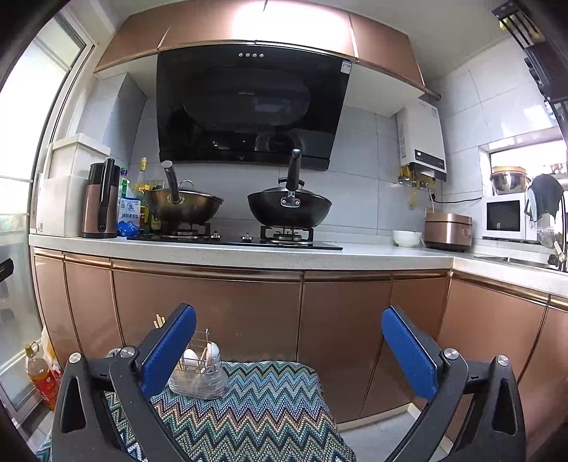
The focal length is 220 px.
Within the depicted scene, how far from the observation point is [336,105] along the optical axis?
33.63 inches

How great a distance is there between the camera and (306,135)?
37.93 inches

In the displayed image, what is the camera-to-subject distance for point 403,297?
647 mm

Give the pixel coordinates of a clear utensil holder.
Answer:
[198,372]

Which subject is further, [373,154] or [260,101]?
[373,154]

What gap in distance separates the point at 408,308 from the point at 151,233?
43.60 inches

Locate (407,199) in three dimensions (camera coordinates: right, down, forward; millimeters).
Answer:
(761, -273, 1253)

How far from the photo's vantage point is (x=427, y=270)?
25.86 inches

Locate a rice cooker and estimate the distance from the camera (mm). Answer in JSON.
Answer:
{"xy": [448, 231], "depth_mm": 974}

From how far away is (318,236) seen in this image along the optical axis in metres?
1.179

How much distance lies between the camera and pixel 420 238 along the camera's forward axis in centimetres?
108.3

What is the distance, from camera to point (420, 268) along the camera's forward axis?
64.4cm

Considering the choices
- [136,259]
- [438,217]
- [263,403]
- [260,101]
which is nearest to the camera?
[263,403]

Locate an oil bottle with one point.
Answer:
(38,372)

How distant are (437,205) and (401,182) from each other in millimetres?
368

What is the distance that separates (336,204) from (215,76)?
0.901 meters

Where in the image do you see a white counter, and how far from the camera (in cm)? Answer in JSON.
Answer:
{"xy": [248, 253], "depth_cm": 54.2}

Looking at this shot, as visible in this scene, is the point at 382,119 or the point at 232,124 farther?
the point at 382,119

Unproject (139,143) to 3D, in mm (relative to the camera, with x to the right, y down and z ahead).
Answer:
(-880, -578, 967)

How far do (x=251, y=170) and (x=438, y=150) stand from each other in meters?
1.203

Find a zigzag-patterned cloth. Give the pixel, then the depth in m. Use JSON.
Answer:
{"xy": [256, 416], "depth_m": 0.358}

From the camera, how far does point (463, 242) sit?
930 mm
